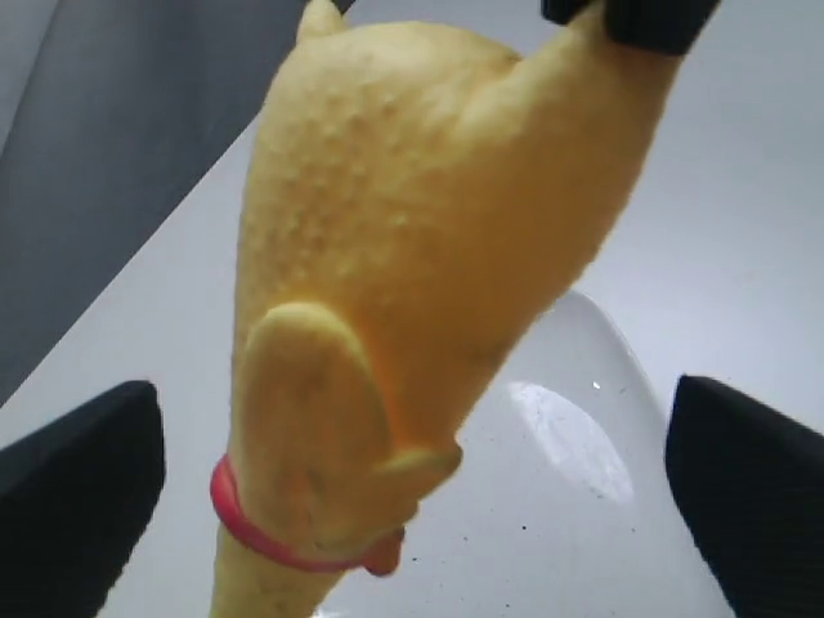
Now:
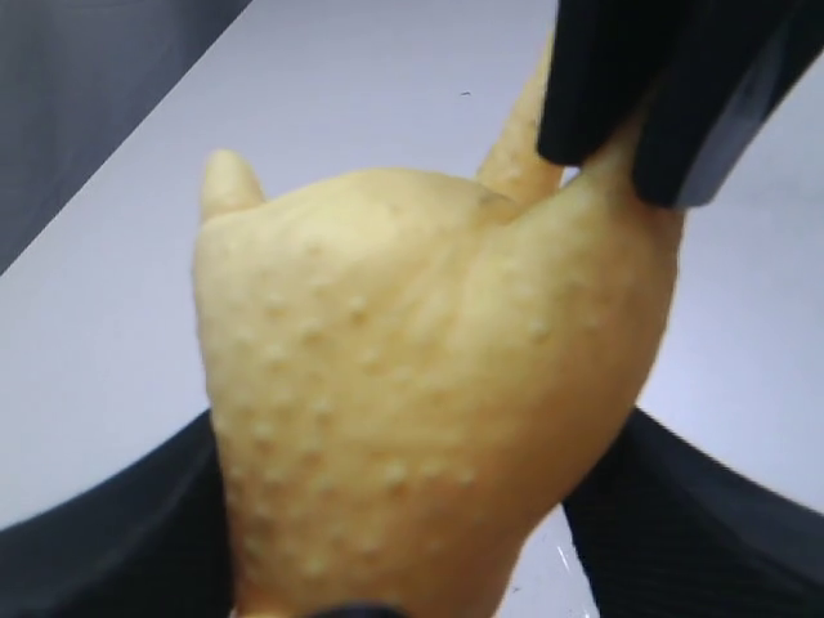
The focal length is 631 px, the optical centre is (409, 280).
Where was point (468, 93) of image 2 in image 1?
hidden
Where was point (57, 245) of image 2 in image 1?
[211, 193]
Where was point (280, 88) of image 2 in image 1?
hidden
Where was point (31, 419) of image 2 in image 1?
[190, 333]
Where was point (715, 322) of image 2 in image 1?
[820, 257]
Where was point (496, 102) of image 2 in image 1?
hidden
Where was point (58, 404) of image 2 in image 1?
[211, 322]
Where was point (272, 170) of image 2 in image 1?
hidden
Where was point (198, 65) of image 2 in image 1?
hidden
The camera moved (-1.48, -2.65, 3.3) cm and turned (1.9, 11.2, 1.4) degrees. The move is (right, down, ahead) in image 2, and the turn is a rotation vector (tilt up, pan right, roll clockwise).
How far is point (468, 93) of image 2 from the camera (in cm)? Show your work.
Same point in image 1: hidden, so can't triangulate
Depth ~ 48.4 cm
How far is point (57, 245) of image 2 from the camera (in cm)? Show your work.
Same point in image 1: (211, 193)
Lens distortion: small
Corrected for the turn = (211, 193) rotated by (-1.9, -11.2, -1.4) degrees = (64, 215)
Disparity in y = 215 - 245 = -30 px
Pixels from centre = 215 - 280 = -65 px
Depth = (focal length * move down - pixels from centre * move ahead) / disparity = (631 * (-2.65) - (-65) * 3.3) / (-30) = (-1672.15 - (-214.5)) / (-30) = -1457.65 / (-30) = 48.6 cm
